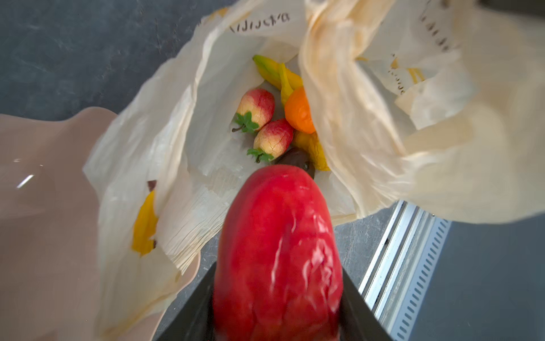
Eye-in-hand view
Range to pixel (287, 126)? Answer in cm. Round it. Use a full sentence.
Judging by eye, pixel (287, 126) is 27cm from the camera.

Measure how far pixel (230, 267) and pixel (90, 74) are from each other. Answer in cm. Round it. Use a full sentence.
The distance separating pixel (230, 267) and pixel (90, 74) is roughly 34cm.

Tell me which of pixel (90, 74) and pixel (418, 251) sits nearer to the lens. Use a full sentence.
In the depth comparison of pixel (90, 74) and pixel (418, 251), the closer one is pixel (90, 74).

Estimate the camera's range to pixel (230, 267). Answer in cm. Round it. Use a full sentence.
Pixel (230, 267) appears at a camera distance of 6cm.

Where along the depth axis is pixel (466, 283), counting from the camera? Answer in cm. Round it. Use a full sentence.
The image puts pixel (466, 283) at a depth of 38cm.

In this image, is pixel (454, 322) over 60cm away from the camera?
No.

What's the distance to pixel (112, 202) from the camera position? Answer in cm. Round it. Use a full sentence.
From the lens, pixel (112, 202) is about 10cm away.

